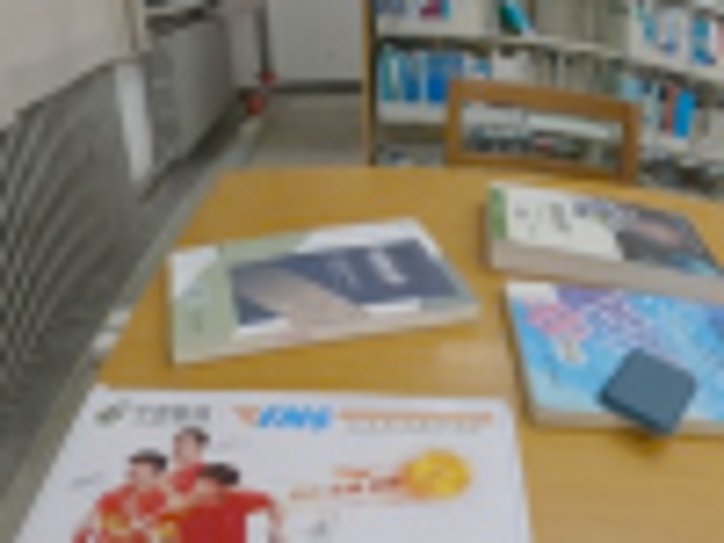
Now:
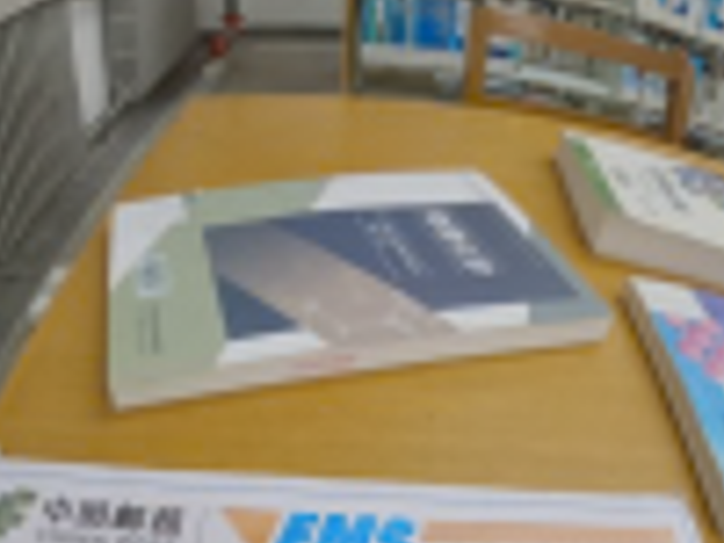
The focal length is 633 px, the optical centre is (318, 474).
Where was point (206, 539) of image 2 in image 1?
[221, 419]
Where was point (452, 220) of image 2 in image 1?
[385, 254]
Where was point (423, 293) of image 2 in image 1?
[354, 297]
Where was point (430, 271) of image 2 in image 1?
[362, 285]
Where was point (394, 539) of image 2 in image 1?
[321, 417]
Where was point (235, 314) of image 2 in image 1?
[244, 313]
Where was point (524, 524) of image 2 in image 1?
[396, 411]
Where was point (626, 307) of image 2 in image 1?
[501, 299]
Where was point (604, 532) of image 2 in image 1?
[446, 415]
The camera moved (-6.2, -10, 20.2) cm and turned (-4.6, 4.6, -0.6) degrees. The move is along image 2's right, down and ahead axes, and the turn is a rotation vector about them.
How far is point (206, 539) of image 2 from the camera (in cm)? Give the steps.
Same point in image 1: (221, 419)
Lens distortion: small
Without the rotation = (221, 419) rotated by (4.6, -4.6, 0.6) degrees = (168, 365)
Disparity in y = 365 - 539 = -174 px
Pixels from centre = 365 - 474 = -109 px
Depth = (focal length * move down - pixels from centre * move ahead) / disparity = (633 * (-10) - (-109) * 20.2) / (-174) = (-6330 - (-2201.8)) / (-174) = -4128.2 / (-174) = 23.7 cm
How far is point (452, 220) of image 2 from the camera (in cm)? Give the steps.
Same point in image 1: (385, 254)
Lens distortion: too large to triangulate
Estimated depth: about 36.4 cm
